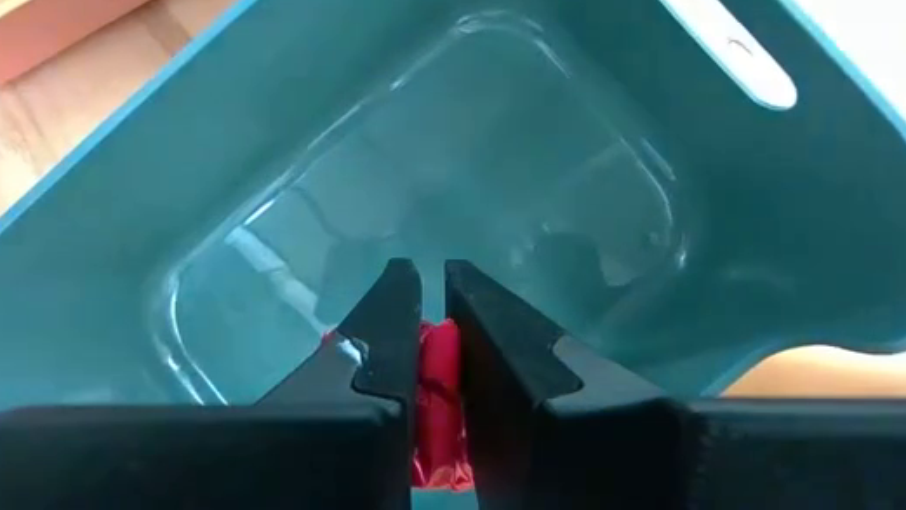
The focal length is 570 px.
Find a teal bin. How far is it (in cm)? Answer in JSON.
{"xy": [532, 145], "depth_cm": 19.1}
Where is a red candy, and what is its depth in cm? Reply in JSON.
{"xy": [437, 375], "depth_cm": 8.5}
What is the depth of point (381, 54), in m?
0.183
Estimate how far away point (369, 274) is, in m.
0.195
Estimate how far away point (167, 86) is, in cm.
12.7
